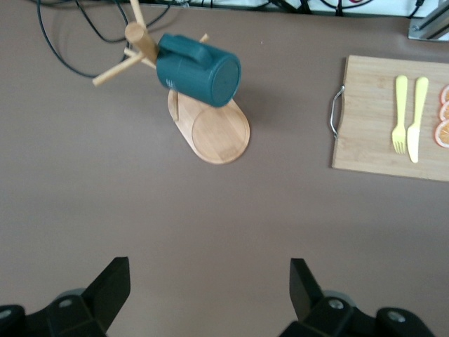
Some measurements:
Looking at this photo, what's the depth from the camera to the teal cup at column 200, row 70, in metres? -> approx. 0.350 metres
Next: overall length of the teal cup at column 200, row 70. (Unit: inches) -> approx. 4.7 inches
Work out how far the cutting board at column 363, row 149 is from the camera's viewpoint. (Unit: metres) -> approx. 0.572 metres
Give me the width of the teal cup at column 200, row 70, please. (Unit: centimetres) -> approx. 7.3 centimetres
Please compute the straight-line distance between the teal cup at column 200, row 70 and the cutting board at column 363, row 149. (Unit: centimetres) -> approx. 40.2 centimetres
